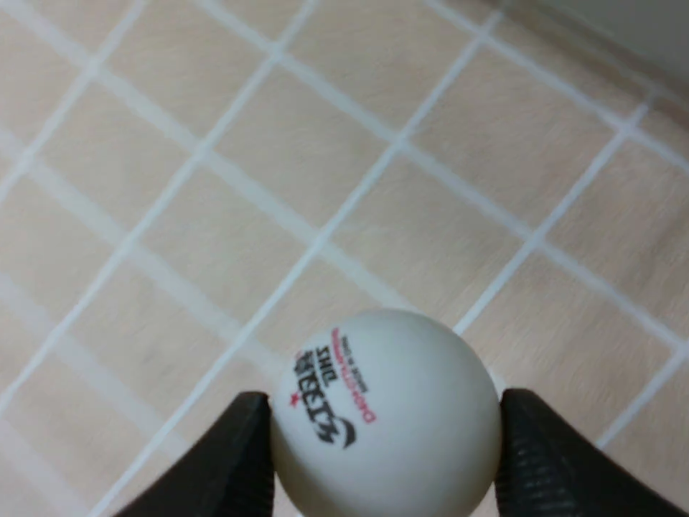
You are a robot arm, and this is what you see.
How far back is the spot at (367,199) relative to the spot at (557,418), as seen by the camera?
3.4 inches
How far back is the spot at (251,59) relative to the spot at (500,424), as seen by the camera?
3.9 inches
How far back is the spot at (484,21) relative to the spot at (330,413), as seen by the camera?
3.5 inches
how far apart the spot at (330,413) and the spot at (500,424)
1.1 inches
Range to the spot at (140,245)?
7.9 inches
Please give distance of the spot at (140,245) from the spot at (484,21).
4.7 inches
Compute the norm of the vector from the spot at (557,418) to the spot at (251,59).
5.6 inches
